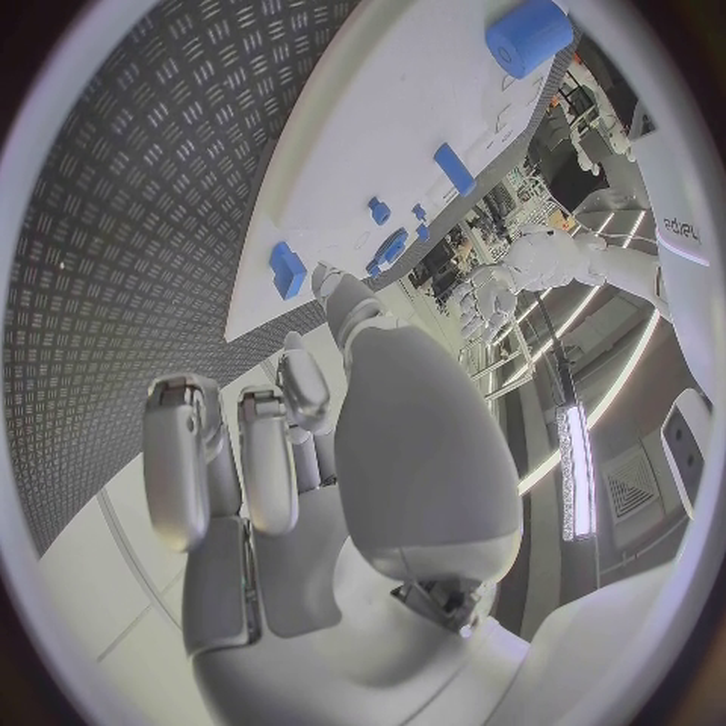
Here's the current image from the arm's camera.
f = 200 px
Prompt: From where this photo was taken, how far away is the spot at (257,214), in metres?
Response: Approximately 0.096 metres

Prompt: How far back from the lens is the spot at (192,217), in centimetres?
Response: Approximately 7.1 centimetres

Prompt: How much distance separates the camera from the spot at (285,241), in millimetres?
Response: Approximately 129 millimetres

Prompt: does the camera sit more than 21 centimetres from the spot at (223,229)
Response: No

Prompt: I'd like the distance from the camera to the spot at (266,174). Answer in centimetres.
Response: Approximately 8.2 centimetres

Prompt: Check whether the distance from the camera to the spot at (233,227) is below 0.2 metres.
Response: Yes

